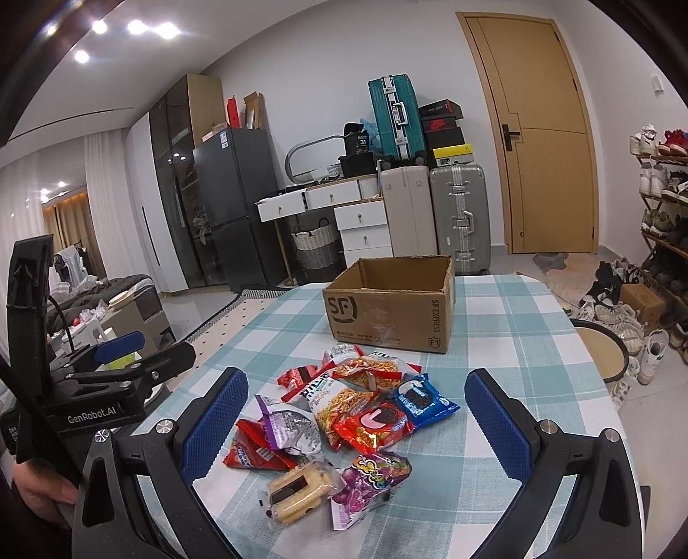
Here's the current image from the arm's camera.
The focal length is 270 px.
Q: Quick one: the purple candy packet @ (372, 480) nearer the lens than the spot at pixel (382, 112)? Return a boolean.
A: true
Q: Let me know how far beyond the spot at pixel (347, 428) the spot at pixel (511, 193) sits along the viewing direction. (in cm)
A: 156.4
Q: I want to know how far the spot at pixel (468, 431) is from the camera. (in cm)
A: 26.8
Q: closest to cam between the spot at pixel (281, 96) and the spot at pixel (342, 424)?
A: spot at pixel (342, 424)
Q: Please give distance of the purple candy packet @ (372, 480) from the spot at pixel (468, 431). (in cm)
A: 14.1
